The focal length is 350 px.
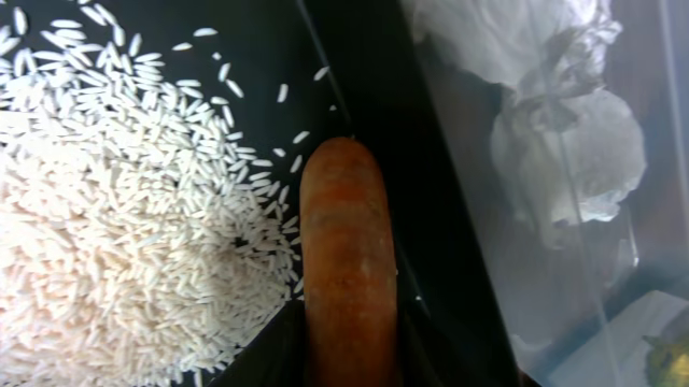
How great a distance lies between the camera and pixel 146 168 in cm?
10.7

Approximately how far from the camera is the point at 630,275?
8.78 inches

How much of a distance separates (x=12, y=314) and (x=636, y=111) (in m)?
0.293

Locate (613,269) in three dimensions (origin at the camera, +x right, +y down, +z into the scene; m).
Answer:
(0.165, 0.047, 0.215)

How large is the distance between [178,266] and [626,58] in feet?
0.786

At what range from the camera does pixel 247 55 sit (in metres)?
0.113

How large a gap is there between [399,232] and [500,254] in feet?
0.217

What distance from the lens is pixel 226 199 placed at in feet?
0.385

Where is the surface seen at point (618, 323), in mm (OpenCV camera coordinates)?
(176, 84, 224)

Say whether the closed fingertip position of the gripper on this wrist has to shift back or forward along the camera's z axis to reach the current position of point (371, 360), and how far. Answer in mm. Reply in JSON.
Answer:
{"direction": "back", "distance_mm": 19}

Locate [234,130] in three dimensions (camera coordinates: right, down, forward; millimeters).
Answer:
(-37, -21, 115)

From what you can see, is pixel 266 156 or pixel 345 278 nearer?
pixel 345 278

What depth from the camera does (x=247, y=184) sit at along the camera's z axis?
119mm

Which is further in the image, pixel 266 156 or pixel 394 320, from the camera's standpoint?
pixel 266 156

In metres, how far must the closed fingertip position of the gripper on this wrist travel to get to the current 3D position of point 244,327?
0.051

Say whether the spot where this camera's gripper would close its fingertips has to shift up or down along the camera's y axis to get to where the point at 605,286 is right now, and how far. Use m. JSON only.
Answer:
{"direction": "down", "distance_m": 0.024}

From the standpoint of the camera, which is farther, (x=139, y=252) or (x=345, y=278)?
(x=139, y=252)

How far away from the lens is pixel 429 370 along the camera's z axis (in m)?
0.061

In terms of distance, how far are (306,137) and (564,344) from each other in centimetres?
20.1

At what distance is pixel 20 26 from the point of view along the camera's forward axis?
0.090 m

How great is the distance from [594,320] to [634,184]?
0.088 metres

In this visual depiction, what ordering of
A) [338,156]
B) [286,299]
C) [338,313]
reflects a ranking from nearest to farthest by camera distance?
1. [338,313]
2. [338,156]
3. [286,299]

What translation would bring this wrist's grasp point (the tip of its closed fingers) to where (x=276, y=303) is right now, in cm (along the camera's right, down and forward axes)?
(-2.6, 0.7, 3.5)

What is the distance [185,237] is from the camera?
115 millimetres

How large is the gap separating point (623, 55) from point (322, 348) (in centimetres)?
21.8

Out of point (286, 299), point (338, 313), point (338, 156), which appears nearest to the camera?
point (338, 313)

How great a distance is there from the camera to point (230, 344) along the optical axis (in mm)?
126
